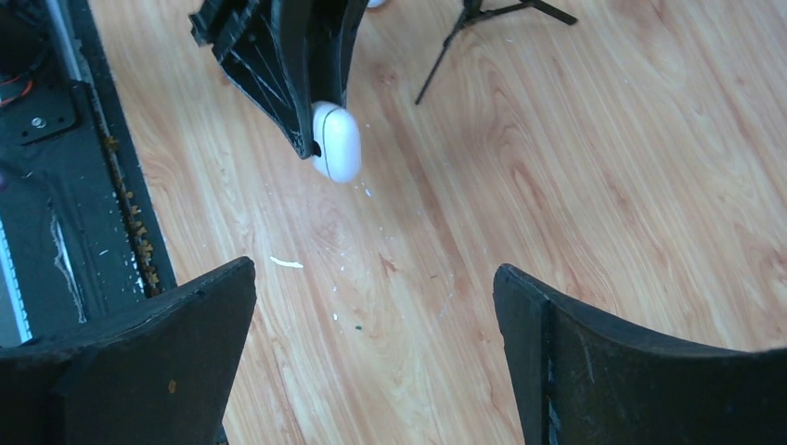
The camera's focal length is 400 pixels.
- How far must I translate sideways so my jaws align with the earbud at (334, 127)?
- left: 3 cm
- Give the along-axis distance from the fingertip plane to the earbud at (334, 127).
- 12 cm
